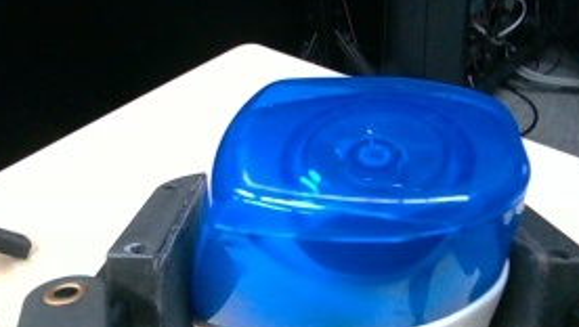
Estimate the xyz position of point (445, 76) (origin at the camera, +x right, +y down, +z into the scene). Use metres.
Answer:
(0.460, -0.256, 1.354)

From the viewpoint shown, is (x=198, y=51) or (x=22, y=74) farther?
(x=198, y=51)

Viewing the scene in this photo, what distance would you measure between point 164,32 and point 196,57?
4.41 inches

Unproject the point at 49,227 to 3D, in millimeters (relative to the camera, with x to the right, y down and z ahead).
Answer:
(-227, 61, 426)

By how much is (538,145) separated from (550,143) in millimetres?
1088

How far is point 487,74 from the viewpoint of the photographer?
1.46 meters

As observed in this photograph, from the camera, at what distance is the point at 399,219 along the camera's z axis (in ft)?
0.21

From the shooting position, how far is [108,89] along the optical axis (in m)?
1.06

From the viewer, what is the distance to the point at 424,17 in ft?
4.29

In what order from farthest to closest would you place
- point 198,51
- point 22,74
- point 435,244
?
point 198,51, point 22,74, point 435,244

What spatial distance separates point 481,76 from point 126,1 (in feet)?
3.49

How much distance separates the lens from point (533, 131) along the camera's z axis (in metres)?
1.40

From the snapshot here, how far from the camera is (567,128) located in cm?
138.4

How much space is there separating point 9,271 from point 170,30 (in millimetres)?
841

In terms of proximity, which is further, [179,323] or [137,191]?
[137,191]

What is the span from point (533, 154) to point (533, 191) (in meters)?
0.05

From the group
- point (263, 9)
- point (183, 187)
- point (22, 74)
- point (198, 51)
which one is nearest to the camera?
point (183, 187)

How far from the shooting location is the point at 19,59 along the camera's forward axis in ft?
2.99

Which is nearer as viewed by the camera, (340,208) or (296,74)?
(340,208)

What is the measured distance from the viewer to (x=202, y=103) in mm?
550

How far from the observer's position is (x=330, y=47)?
1479 mm

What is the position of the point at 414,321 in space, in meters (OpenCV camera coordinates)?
(0.019, 0.024, 0.069)
